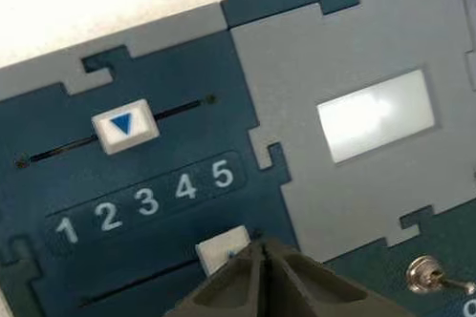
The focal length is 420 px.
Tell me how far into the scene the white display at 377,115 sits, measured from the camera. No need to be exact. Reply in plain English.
Measured from the camera, the white display at 377,115 is 17 centimeters away.
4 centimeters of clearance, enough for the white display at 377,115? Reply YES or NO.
YES
